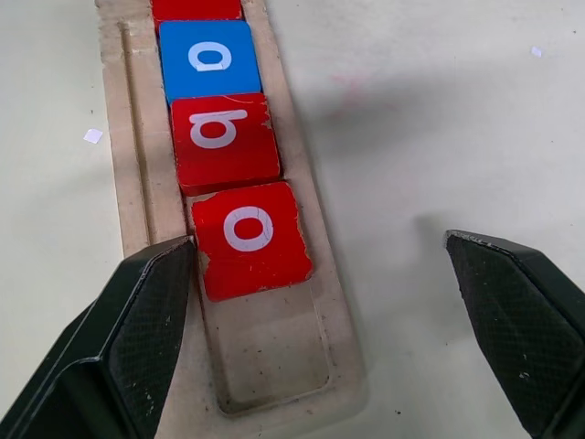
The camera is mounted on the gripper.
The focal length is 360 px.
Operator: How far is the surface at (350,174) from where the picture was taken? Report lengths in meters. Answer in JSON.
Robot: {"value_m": 0.131}
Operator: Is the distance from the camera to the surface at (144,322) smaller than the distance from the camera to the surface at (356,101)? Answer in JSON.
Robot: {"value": true}
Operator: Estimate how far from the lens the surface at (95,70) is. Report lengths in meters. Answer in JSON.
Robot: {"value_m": 0.129}
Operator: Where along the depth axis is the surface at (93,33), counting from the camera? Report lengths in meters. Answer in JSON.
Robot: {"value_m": 0.132}
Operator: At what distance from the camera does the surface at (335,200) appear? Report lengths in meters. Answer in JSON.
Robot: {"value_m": 0.127}
